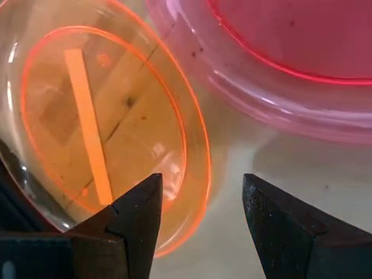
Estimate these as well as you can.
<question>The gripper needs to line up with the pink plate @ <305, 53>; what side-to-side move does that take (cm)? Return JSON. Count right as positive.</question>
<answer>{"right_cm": 3.4}</answer>
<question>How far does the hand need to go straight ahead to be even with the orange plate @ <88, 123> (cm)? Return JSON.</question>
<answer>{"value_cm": 4.4}</answer>
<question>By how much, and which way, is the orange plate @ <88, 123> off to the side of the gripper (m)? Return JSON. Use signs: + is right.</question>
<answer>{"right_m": -0.065}</answer>
